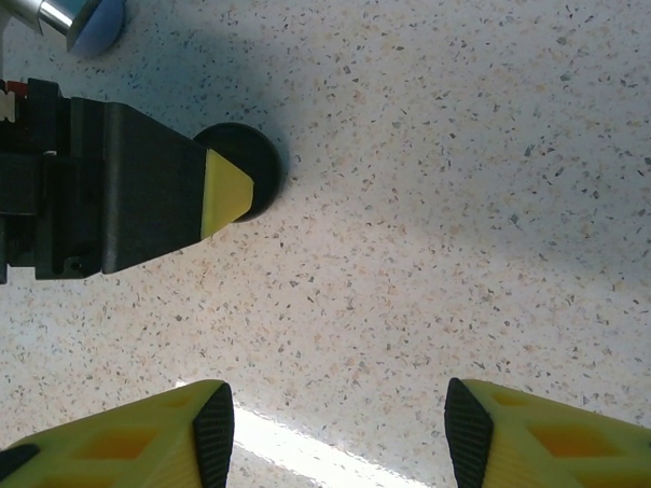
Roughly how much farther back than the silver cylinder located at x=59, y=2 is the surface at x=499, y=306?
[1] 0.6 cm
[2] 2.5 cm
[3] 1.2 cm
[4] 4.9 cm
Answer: [4] 4.9 cm
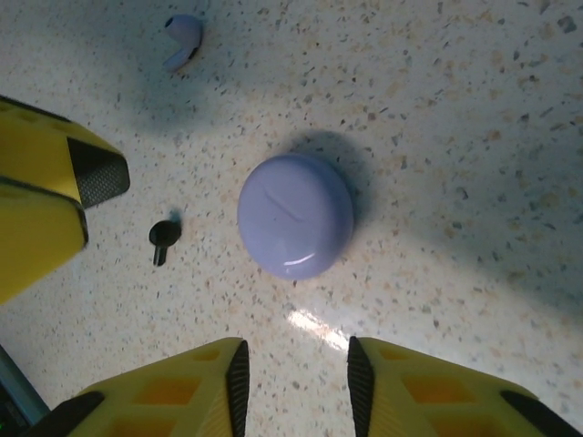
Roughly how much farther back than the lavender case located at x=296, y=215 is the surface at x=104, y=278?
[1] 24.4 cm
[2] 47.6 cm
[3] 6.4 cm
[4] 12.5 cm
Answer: [4] 12.5 cm
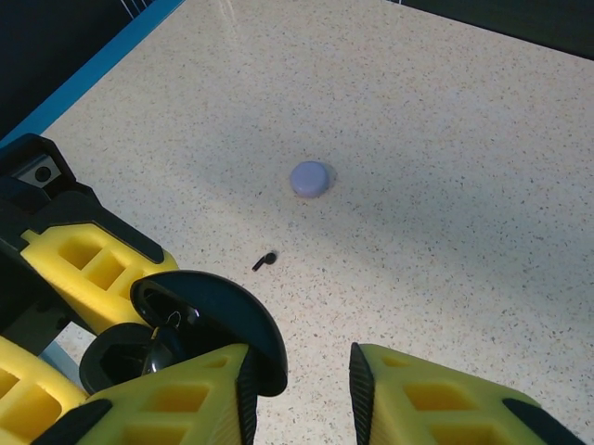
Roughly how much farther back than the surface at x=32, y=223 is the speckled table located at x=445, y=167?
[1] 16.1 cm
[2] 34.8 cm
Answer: [2] 34.8 cm
